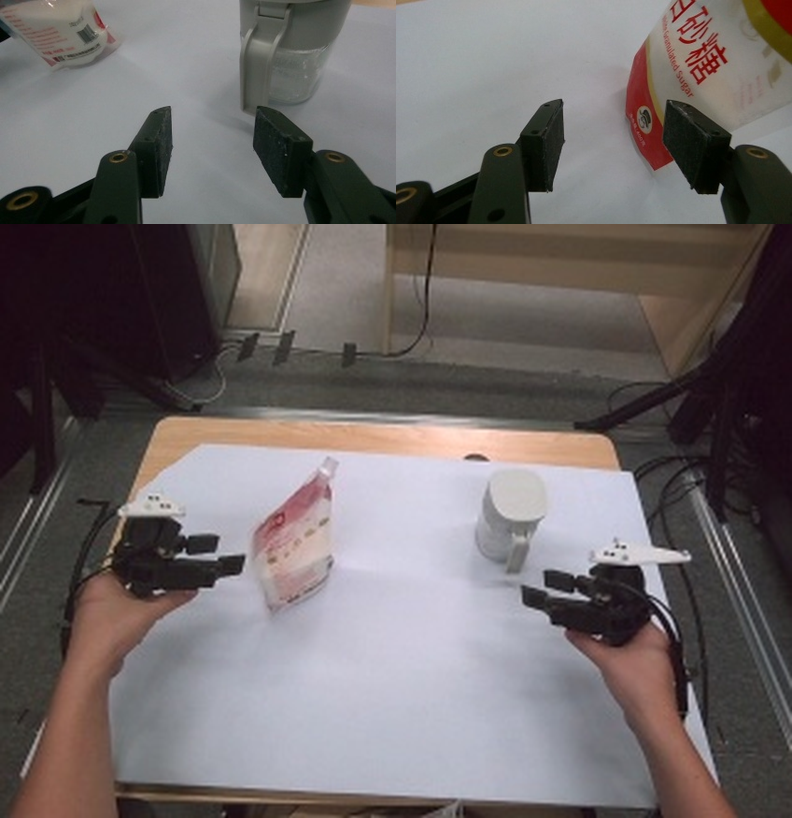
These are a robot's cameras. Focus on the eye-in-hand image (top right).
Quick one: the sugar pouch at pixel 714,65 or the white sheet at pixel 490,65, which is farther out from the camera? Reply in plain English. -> The white sheet is further.
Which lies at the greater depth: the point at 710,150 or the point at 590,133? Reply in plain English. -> That would be the point at 590,133.
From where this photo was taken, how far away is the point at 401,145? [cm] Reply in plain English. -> Approximately 15.4 centimeters.
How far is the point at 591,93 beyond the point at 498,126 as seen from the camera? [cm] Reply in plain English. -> About 3.8 centimeters.
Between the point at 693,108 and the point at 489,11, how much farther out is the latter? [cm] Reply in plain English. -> Roughly 14.9 centimeters farther from the camera.
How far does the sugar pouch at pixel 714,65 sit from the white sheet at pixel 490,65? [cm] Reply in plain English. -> Roughly 19.6 centimeters in a straight line.
